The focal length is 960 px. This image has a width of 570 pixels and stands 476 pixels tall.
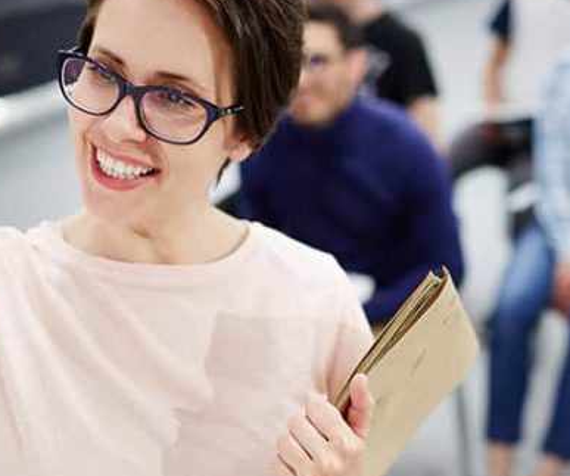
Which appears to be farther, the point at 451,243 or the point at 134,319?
the point at 451,243

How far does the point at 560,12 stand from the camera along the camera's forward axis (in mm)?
3077

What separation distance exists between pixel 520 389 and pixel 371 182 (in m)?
0.72

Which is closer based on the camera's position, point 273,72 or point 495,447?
point 273,72

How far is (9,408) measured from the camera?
85 cm

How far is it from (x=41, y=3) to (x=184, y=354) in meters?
4.23

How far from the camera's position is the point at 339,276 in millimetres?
987

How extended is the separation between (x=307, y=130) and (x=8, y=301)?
48.6 inches

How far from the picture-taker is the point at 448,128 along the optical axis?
4.68 m

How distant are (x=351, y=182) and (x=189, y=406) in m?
1.20

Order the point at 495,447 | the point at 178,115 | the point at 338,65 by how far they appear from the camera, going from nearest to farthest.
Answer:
the point at 178,115 < the point at 338,65 < the point at 495,447

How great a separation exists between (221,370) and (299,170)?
119 cm

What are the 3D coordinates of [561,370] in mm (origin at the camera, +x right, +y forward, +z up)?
(683, 2347, -327)

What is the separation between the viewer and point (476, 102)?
5124mm

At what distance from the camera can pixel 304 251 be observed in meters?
0.99

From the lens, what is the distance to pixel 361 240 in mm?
2098

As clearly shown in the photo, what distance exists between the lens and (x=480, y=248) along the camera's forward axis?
11.9ft

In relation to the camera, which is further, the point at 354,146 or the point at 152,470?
the point at 354,146

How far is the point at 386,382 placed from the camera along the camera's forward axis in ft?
2.72

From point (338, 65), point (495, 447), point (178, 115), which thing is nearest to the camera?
point (178, 115)

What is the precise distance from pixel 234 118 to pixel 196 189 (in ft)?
0.25

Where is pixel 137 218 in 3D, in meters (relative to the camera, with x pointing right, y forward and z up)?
(-0.13, 0.87, 0.02)

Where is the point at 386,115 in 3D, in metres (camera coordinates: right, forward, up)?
(0.22, 2.04, 0.26)
